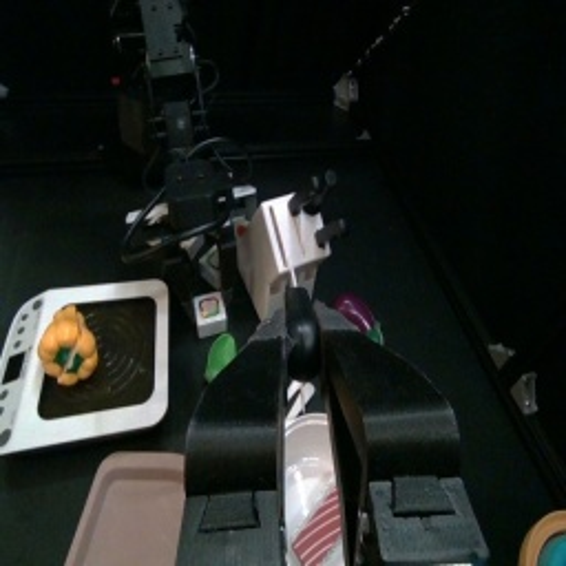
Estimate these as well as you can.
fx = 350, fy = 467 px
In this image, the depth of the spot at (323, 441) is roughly 361mm.
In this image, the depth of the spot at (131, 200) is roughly 580mm.
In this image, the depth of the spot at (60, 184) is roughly 579mm.
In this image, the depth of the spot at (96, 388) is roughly 383mm.
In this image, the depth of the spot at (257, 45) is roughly 685mm.
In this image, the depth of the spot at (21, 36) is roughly 609mm.
